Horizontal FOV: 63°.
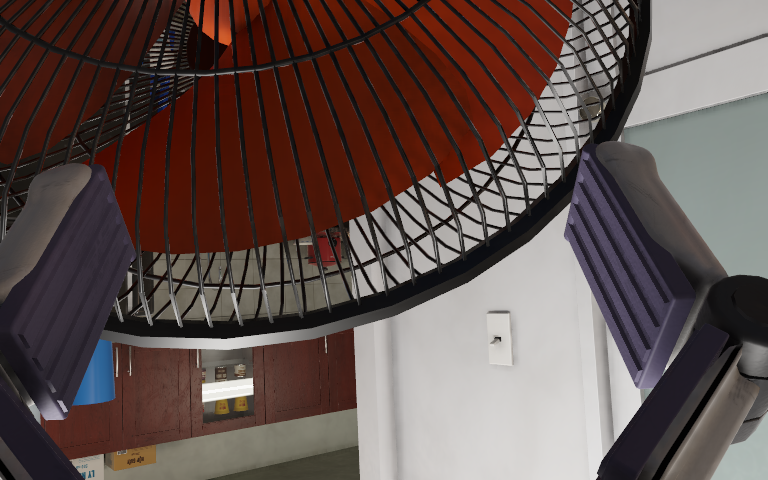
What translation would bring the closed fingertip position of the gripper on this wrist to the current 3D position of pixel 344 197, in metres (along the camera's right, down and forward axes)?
(-0.010, -0.010, 0.138)

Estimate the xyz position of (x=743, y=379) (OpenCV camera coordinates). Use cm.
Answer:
(5.2, 2.0, 9.2)

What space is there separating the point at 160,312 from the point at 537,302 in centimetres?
118.2

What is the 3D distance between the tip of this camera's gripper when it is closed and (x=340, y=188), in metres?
0.142

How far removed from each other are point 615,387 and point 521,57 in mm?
1088

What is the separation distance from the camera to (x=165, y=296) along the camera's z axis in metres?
4.177

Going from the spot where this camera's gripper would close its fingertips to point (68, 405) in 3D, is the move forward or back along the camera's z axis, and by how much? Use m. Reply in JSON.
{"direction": "back", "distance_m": 0.028}

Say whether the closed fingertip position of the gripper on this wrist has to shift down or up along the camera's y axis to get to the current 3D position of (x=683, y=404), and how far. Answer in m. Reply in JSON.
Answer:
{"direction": "down", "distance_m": 0.030}

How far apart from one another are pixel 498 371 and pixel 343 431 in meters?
3.678

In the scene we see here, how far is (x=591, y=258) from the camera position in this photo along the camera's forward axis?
12.9cm

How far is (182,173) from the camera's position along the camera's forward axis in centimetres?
29.8

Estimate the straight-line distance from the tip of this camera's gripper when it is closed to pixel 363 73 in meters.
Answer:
0.120

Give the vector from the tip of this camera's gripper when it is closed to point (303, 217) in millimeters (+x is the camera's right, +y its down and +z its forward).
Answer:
(-27, -1, 138)

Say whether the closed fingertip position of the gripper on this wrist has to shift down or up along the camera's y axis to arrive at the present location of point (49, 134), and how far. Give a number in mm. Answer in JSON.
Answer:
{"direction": "up", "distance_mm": 30}

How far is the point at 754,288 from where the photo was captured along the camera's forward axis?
0.095 m

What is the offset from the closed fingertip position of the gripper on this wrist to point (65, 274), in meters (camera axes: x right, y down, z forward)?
(-0.047, 0.015, -0.028)

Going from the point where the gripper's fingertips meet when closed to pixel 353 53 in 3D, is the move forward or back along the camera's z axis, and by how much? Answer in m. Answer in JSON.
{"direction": "forward", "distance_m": 0.108}

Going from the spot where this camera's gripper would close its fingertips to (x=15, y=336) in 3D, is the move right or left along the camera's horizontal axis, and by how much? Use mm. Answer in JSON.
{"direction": "left", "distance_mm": 48}

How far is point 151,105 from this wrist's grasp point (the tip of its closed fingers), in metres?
0.134

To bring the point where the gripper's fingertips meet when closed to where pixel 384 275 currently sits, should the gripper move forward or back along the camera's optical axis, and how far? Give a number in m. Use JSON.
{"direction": "forward", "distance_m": 0.117}
